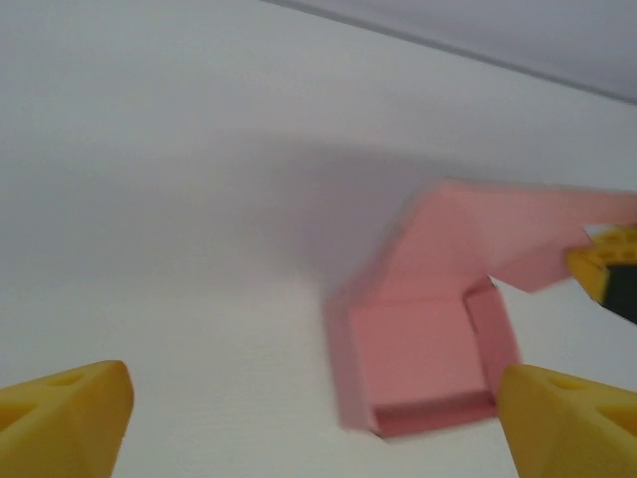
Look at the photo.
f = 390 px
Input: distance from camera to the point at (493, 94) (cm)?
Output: 54.6
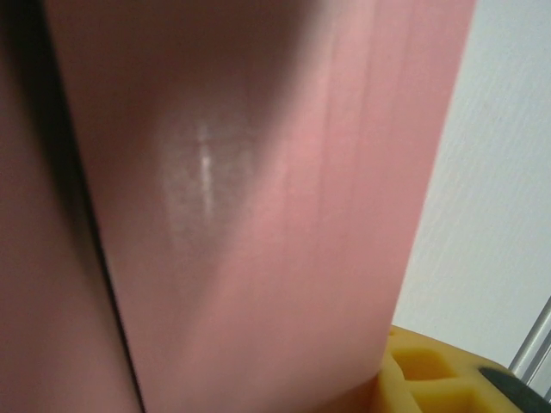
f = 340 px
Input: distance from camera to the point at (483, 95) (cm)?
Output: 17.4
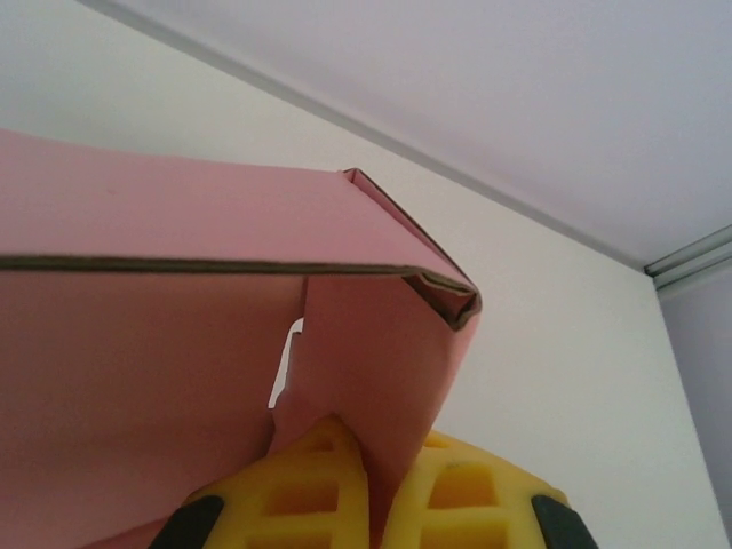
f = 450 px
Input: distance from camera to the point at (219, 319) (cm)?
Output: 11.3
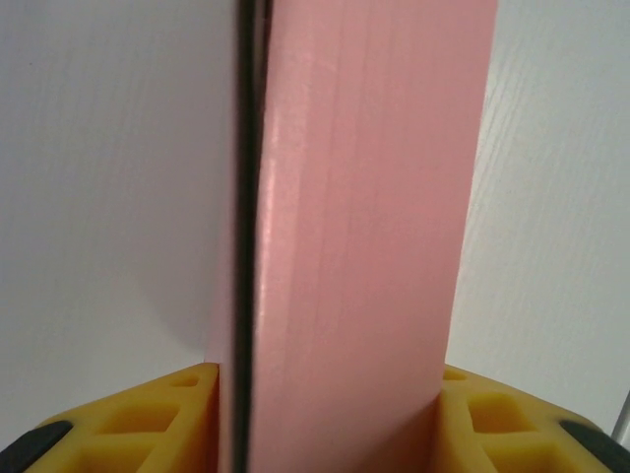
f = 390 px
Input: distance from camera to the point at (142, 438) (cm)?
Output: 5.9
